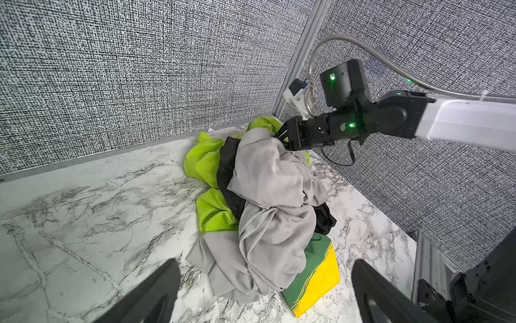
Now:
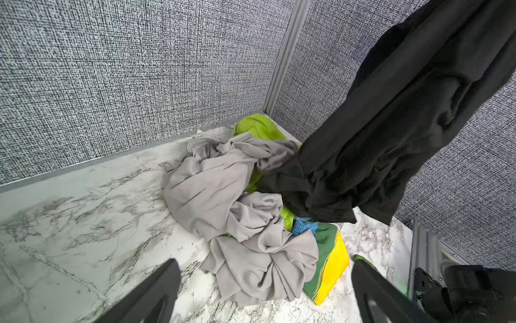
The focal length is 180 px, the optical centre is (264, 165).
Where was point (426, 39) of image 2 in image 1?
moved
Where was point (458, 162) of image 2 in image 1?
[466, 177]
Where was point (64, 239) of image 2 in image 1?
[81, 227]
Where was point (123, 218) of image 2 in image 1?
[137, 211]
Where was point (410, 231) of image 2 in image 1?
[414, 242]
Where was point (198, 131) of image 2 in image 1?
[210, 129]
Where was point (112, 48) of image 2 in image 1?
[136, 44]
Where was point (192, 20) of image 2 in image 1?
[213, 21]
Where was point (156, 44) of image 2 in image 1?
[178, 42]
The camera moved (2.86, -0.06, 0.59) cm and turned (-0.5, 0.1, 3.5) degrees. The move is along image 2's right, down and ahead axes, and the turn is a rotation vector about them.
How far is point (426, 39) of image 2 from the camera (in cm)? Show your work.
Same point in image 1: it moved, so can't triangulate
Estimated depth: about 20.2 cm
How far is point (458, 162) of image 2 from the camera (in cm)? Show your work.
Same point in image 1: (466, 177)
Lens distortion: small
With the camera's turn undone = (466, 177) rotated by (0.5, -0.1, -3.5) degrees = (466, 163)
Disparity in x = 466 - 458 = 8 px, too small to triangulate
Estimated depth: about 52.2 cm
